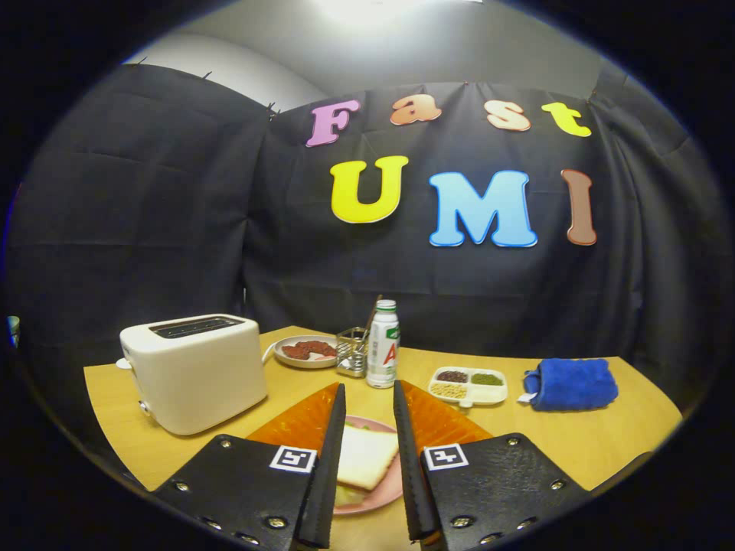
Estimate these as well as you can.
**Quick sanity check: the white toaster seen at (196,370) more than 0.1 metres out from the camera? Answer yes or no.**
yes

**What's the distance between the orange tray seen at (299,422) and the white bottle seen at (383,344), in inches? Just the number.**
15.1

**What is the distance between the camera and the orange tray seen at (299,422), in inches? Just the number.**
3.6

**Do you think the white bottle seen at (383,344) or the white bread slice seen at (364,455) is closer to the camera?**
white bread slice

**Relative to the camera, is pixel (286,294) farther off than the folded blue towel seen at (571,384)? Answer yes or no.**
yes

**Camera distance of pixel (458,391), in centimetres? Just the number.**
41.8

